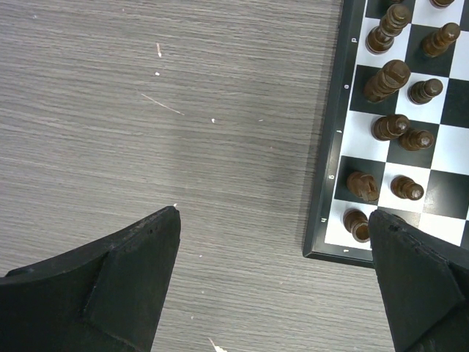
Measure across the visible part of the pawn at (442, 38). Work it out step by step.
Real size ≈ 2.6 cm
Endpoints: (424, 51), (460, 27)
Apparent size = √((460 - 424)² + (51 - 27)²) = 43 px
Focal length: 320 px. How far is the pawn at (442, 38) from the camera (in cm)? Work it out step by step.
Depth = focal length · real size / apparent size = 320 · 2.6 / 43 = 19.3 cm
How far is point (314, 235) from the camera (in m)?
0.23
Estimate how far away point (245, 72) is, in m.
0.24
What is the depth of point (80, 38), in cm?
24.2
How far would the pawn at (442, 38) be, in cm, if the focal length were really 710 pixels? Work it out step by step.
Depth = focal length · real size / apparent size = 710 · 2.6 / 43 = 42.9 cm
